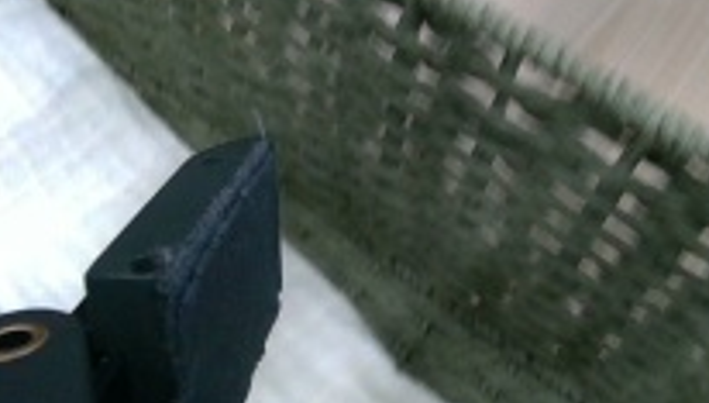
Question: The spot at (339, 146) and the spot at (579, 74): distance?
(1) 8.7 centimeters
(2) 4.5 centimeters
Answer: (1)

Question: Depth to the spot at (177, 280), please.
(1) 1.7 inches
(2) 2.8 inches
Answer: (2)

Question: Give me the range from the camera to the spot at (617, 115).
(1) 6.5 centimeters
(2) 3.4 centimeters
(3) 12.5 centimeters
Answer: (3)

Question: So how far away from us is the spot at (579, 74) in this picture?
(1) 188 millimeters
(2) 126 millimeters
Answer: (2)

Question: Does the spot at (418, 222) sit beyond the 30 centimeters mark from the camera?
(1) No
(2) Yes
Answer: (1)

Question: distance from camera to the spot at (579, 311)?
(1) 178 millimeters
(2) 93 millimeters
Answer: (1)

